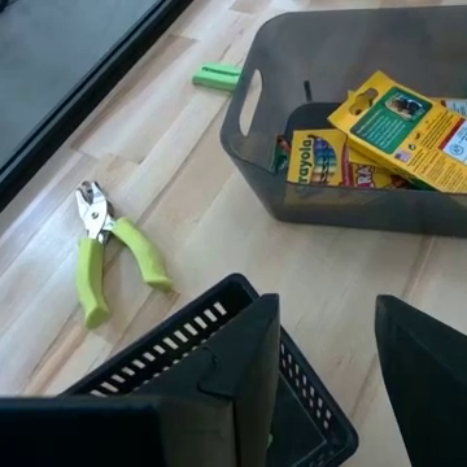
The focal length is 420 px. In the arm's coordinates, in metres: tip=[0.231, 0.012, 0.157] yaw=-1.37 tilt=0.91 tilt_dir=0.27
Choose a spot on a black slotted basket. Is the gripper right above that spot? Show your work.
Black slotted basket: pixel (313, 430)
Where the gripper would land: (333, 397)
Offset right in the image: about -0.014 m
Offset up in the image: about -0.007 m
Image right, in the arm's axes = (cos(yaw), sin(yaw)) = (cos(-1.37), sin(-1.37)) = (0.199, -0.980)
Image up, in the arm's axes = (-sin(yaw), cos(yaw)) = (0.980, 0.199)
Move = offset right * image right + offset up * image up = -0.014 * (0.199, -0.980) + (-0.007) * (0.980, 0.199) = (-0.010, 0.012) m
Target = tip + move = (0.231, 0.012) + (-0.010, 0.012) = (0.221, 0.024) m
Length of the move = sqrt((-0.010)^2 + 0.012^2) = 0.016 m
Lined up (within 0.02 m)? 0.016 < 0.02, so yes
